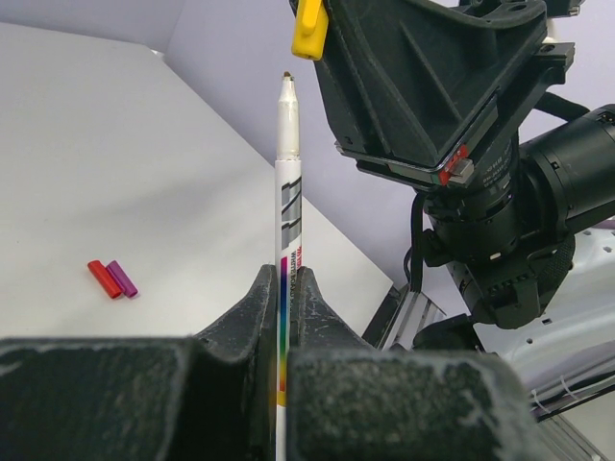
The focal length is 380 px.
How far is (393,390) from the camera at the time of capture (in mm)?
33

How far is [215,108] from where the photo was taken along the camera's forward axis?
31.27 inches

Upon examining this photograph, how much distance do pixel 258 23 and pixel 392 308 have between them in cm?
57.9

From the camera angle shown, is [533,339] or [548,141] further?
[533,339]

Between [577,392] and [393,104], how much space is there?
690 millimetres

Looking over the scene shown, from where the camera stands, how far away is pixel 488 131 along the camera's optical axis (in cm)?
17.7

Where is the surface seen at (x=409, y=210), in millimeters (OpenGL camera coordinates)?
(188, 40, -682)

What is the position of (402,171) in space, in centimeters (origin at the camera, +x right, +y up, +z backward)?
(4.4, 2.9, -17.4)

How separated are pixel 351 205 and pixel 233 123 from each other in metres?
0.301

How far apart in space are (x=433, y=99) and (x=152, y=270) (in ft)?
1.141

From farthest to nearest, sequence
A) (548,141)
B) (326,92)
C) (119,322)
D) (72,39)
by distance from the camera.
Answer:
(72,39)
(119,322)
(548,141)
(326,92)

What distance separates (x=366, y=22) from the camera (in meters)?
0.128

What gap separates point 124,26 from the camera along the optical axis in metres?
0.707

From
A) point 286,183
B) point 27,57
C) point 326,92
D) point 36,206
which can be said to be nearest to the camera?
point 286,183

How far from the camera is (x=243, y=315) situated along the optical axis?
0.099 m

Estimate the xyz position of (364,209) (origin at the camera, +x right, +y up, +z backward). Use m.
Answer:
(0.111, 0.044, -0.716)

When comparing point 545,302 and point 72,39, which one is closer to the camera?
point 545,302

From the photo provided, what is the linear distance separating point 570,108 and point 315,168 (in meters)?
0.531

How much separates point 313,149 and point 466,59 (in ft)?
1.862

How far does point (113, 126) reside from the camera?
1.754 feet

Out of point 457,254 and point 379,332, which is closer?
point 457,254

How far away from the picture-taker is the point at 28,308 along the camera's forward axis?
1.012 feet

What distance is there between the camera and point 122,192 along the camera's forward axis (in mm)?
459
